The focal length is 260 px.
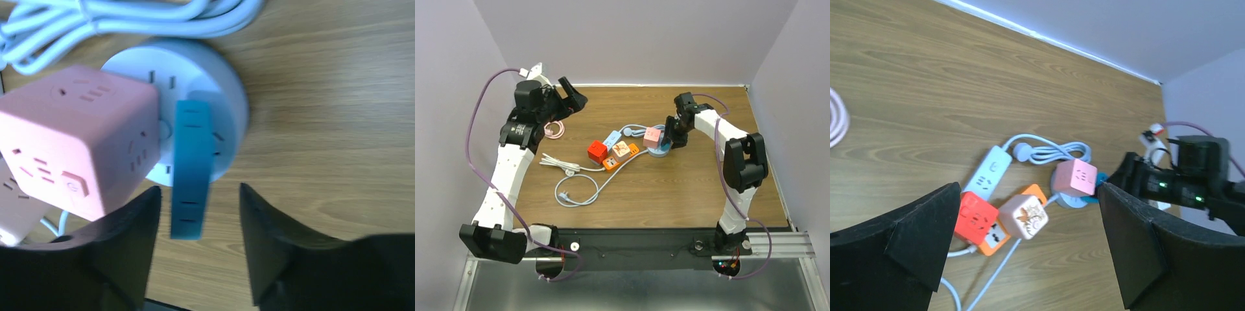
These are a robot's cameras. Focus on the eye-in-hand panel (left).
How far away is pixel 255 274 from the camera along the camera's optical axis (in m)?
0.096

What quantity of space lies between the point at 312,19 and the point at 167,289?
1.298 feet

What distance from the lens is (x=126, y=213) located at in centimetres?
9.9

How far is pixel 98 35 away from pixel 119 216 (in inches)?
5.39

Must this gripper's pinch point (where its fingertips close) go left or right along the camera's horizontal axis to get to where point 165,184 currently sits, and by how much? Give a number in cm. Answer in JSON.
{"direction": "left", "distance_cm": 2.6}

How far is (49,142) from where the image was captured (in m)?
0.107

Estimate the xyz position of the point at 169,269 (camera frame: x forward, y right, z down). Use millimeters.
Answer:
(349, -54, 153)

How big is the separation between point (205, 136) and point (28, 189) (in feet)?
0.342

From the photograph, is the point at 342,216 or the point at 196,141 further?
the point at 342,216

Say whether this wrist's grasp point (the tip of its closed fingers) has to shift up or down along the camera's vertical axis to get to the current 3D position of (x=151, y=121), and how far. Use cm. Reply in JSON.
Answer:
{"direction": "up", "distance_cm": 3.8}

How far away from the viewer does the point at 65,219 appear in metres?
0.348

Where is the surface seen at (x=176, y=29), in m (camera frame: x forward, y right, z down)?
(0.134, -0.017, -0.067)

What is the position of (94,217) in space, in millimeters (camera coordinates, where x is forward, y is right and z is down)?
(132, -59, 31)

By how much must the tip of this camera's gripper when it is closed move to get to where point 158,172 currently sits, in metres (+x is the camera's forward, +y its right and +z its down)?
(0.032, -0.030, -0.008)

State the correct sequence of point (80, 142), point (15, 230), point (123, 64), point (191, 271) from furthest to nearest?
1. point (191, 271)
2. point (15, 230)
3. point (123, 64)
4. point (80, 142)

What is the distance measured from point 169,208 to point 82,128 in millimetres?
176

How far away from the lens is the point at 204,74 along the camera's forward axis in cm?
13.3

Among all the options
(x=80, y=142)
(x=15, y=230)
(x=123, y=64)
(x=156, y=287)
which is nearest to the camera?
(x=80, y=142)

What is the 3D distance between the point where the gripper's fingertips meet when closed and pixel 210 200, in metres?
0.090

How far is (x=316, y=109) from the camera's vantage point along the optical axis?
6.09 inches

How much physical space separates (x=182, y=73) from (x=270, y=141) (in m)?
0.079

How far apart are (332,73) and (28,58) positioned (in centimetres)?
19.6

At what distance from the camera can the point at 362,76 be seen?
136 millimetres

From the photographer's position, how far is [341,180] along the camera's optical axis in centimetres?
17.8

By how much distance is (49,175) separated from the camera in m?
0.122

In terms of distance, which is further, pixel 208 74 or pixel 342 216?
pixel 342 216

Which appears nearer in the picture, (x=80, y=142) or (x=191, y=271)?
(x=80, y=142)
